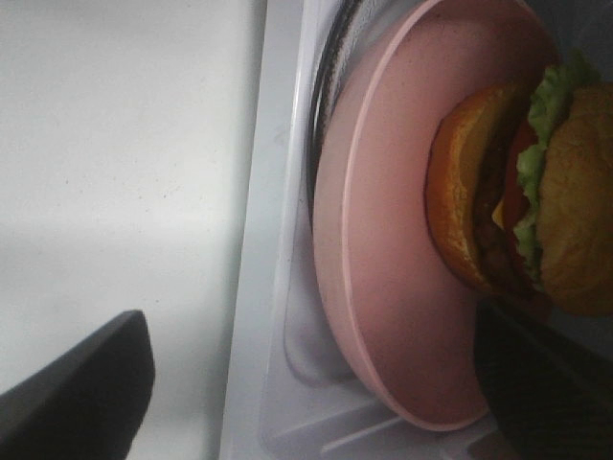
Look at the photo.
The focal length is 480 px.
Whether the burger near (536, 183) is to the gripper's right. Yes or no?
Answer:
Yes
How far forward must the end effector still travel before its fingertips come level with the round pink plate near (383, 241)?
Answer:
Roughly 0.103 m
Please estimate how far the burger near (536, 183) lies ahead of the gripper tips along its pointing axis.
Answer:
Roughly 0.080 m
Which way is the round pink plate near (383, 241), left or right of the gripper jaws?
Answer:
Right
